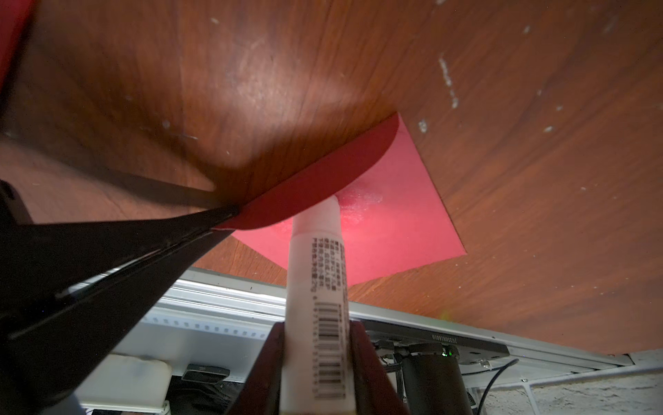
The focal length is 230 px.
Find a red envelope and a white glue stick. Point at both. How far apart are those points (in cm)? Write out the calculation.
Red envelope: pixel (399, 232), depth ≈ 13.4 cm
White glue stick: pixel (316, 374), depth ≈ 6.9 cm
Difference in the image plane ≈ 5.6 cm
Depth difference = 13.4 − 6.9 = 6.5 cm
Distance = √(difference in the image plane² + depth difference²) = √(5.6² + 6.5²) = 8.6 cm
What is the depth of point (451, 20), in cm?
6.5
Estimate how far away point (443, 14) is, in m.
0.064
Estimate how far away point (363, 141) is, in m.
0.090
